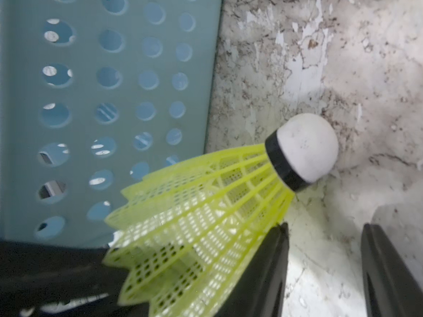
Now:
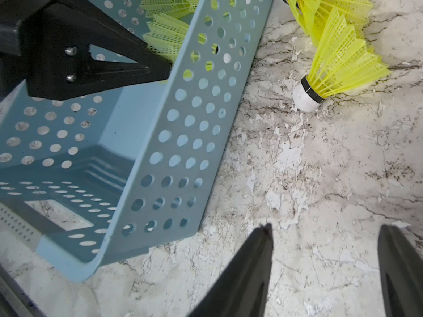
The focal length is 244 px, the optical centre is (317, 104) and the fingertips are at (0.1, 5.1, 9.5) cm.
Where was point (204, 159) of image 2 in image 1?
[175, 100]
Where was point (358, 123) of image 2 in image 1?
out of view
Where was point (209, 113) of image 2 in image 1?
[157, 25]
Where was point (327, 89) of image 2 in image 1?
out of view
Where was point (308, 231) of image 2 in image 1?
[341, 214]
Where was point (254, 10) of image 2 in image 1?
out of view
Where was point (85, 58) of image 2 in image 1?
out of view
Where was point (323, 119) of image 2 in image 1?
[361, 3]
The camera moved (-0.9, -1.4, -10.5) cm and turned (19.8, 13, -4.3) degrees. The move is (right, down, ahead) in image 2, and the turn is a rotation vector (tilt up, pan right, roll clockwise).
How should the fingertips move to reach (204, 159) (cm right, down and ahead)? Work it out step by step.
Same point in image 1: (175, 100)
Lens distortion: small
Without the rotation = (175, 100) rotated by (-19.8, -13, 4.3) degrees = (74, 179)
Parallax in x = 74 - 204 = -130 px
Pixels from centre = 74 - 317 = -243 px
Depth = (focal length * move right - pixels from centre * move ahead) / parallax = (244 * (-0.9) - (-243) * (-10.5)) / (-130) = (-219.6 - 2551.5) / (-130) = -2771.1 / (-130) = 21.3 cm
Right of the camera ~ -9.9 cm
Down from the camera ~ 4.5 cm
From the fingertips = (right, down, depth) - fingertips = (-9.9, 4.5, 21.3) - (0.1, 5.1, 9.5) = (-10.0, -0.6, 11.8) cm
Between the fingers? no
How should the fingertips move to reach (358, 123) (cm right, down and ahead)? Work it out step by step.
Same point in image 1: out of view, so can't triangulate
Estimated depth ~ 20.2 cm
Right of the camera = (x - centre x) * depth / focal length = (358 - 317) * 20.2 / 244 = 3.4 cm
Down from the camera = (y - centre y) * depth / focal length = (123 - 104) * 20.2 / 244 = 1.6 cm
From the fingertips = (right, down, depth) - fingertips = (3.4, 1.6, 20.2) - (0.1, 5.1, 9.5) = (3.3, -3.5, 10.7) cm
Between the fingers? no
